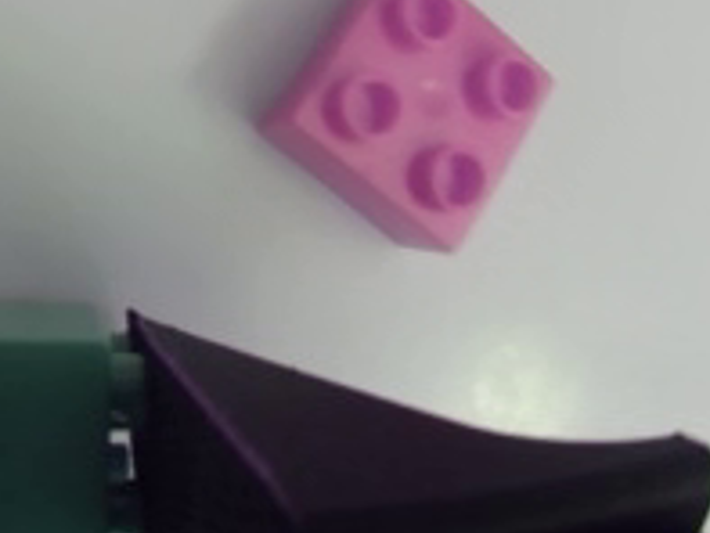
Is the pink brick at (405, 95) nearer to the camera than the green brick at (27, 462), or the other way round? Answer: It looks like the green brick is nearer.
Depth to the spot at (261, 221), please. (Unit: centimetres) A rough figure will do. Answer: Depth: 13 cm.
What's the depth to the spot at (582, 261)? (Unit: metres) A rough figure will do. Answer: The camera is 0.15 m from the spot at (582, 261).
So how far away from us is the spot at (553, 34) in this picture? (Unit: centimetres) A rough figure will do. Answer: It's roughly 14 cm from the lens.
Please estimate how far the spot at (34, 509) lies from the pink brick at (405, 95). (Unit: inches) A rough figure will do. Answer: 3 in or so.
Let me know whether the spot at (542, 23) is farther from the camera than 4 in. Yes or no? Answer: Yes
